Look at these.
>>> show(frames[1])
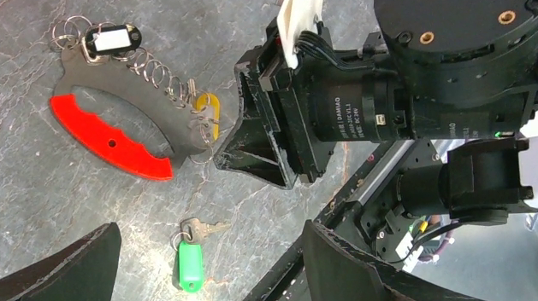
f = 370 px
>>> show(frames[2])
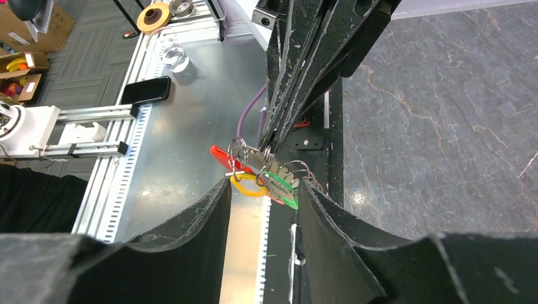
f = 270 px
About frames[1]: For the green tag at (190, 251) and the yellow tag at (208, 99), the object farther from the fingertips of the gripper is the yellow tag.
